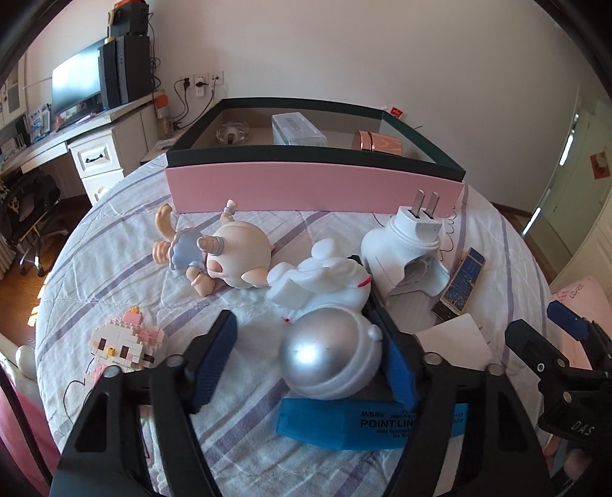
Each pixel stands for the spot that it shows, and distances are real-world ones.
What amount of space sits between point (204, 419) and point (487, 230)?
0.317 meters

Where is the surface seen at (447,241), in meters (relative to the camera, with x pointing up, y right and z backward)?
(0.010, 0.140, -0.194)

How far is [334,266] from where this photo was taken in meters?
0.101

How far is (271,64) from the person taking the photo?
96.0 centimetres

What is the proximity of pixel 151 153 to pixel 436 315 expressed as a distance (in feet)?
4.187

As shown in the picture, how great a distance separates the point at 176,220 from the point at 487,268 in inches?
11.29

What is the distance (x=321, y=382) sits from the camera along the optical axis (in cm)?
8.3

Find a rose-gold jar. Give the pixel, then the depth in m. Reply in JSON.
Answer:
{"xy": [379, 142], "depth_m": 0.237}

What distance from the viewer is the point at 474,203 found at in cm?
25.7

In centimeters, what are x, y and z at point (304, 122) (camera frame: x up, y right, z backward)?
(12.1, 0.3, -19.7)

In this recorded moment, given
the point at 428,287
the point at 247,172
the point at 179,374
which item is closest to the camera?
the point at 179,374

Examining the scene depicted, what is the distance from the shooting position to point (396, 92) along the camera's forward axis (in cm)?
111.0

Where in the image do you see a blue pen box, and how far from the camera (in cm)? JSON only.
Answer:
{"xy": [367, 424], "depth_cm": 8.0}

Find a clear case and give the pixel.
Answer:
(297, 130)

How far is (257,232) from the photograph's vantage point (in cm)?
13.8

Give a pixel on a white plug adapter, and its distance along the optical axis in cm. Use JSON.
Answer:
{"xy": [406, 249], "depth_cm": 12.9}

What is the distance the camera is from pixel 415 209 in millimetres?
132

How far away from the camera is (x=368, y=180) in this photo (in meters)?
0.189

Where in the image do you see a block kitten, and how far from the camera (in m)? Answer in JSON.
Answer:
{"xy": [122, 344], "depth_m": 0.082}

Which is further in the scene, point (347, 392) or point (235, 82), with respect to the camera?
point (235, 82)

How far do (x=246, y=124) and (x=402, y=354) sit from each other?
37.5cm

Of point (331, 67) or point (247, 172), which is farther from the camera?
point (331, 67)

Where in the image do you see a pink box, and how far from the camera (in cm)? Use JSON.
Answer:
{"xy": [306, 187], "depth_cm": 19.0}
